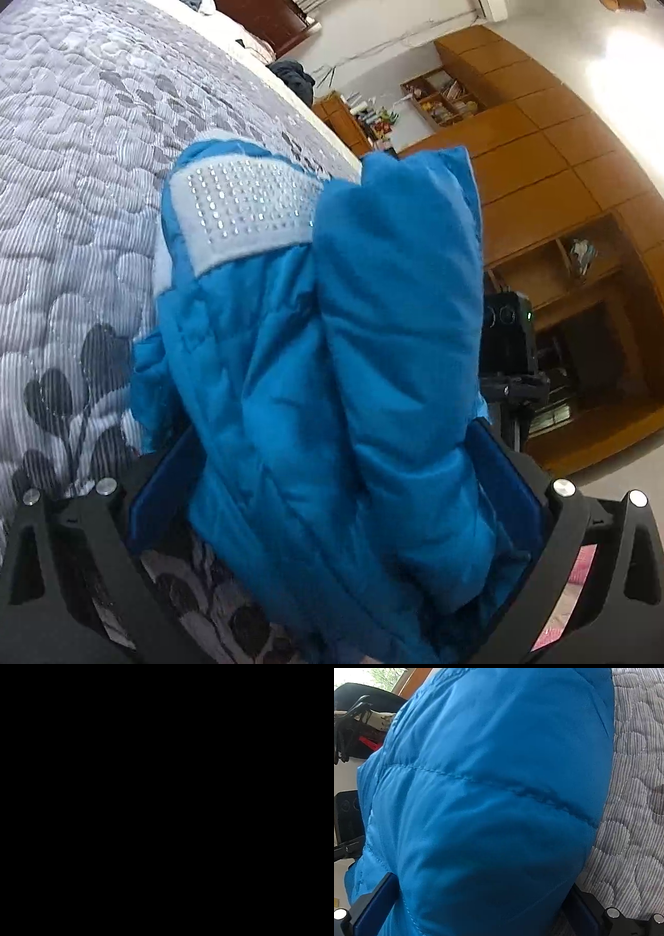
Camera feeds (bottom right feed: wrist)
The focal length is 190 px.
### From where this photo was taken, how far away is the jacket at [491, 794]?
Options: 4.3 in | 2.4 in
2.4 in

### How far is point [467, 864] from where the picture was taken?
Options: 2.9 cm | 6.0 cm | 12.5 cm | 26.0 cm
6.0 cm

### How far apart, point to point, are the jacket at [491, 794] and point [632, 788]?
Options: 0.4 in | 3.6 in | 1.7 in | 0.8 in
3.6 in

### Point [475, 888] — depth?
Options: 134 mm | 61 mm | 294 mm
61 mm

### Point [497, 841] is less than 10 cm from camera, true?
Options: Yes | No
Yes

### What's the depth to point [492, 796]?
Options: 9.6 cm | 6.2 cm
6.2 cm

